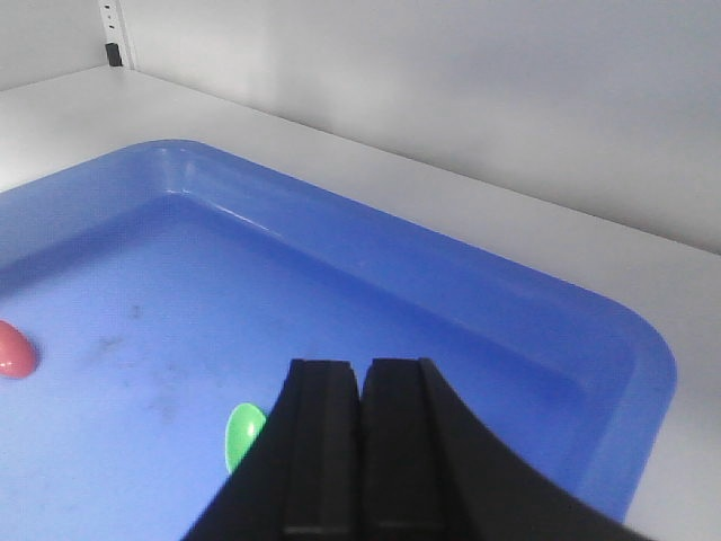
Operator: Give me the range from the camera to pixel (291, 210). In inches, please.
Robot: 12.5 inches
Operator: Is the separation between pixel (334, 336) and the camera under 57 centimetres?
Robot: yes
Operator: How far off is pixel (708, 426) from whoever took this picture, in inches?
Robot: 8.8 inches
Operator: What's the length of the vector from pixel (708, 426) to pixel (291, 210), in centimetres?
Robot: 22.1 centimetres
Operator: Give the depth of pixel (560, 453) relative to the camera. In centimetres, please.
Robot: 20.5 centimetres
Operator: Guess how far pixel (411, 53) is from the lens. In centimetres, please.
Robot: 39.6 centimetres
